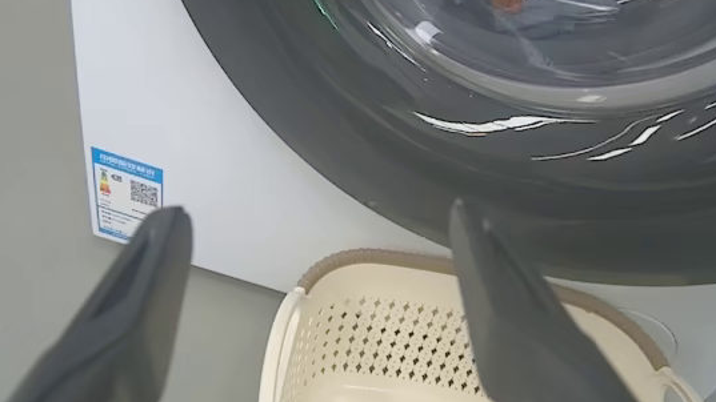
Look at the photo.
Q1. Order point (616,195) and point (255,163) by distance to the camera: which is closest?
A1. Point (616,195).

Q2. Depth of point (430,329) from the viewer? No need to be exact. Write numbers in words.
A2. Fifty-six centimetres.

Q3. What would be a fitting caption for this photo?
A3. A gripper reaches toward a laundry basket in front of a washing machine.

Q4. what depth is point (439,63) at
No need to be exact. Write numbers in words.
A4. Forty-two centimetres.

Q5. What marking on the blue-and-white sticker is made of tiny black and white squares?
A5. a QR code

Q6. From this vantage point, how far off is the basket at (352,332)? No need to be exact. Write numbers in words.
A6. Fifty-six centimetres.

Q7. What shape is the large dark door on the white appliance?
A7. The door is round.

